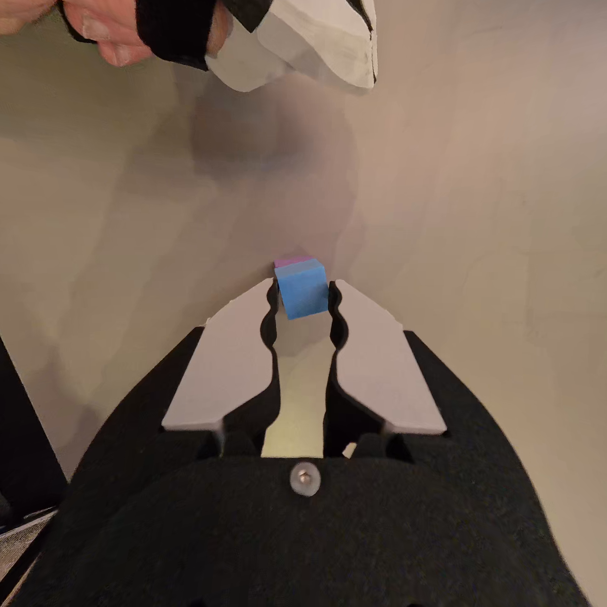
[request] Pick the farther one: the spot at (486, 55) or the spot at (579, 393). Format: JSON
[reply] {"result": "spot at (579, 393)"}
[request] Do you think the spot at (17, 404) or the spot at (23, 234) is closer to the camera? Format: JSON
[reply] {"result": "spot at (23, 234)"}
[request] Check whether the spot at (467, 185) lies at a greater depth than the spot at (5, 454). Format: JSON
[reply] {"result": false}
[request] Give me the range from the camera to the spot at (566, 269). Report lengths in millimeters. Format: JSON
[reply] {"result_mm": 207}
